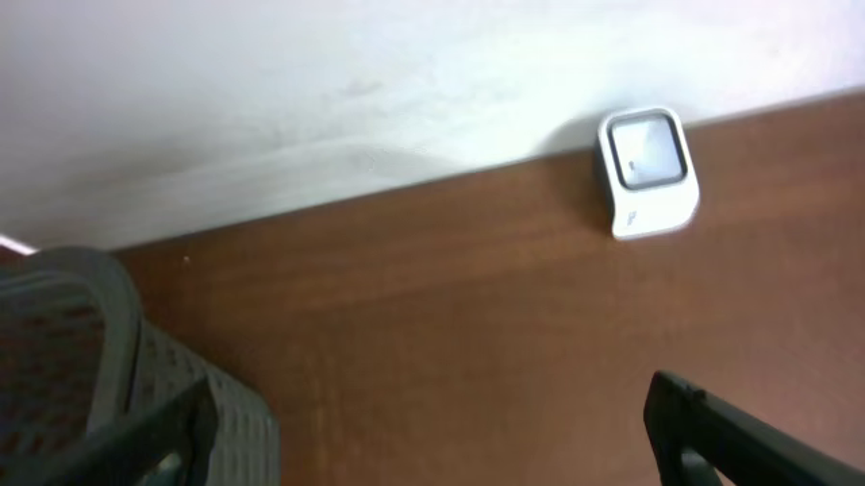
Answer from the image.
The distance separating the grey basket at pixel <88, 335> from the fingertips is 34.3 cm.
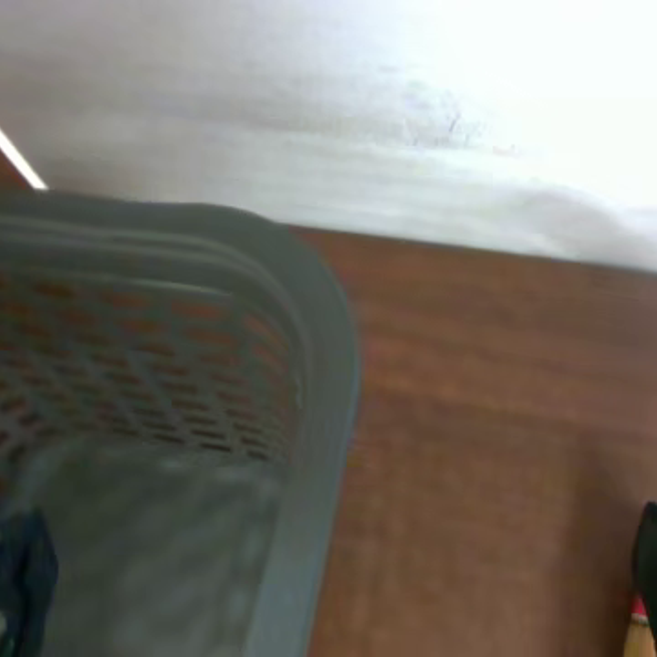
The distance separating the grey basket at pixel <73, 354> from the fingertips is 27.9 cm.
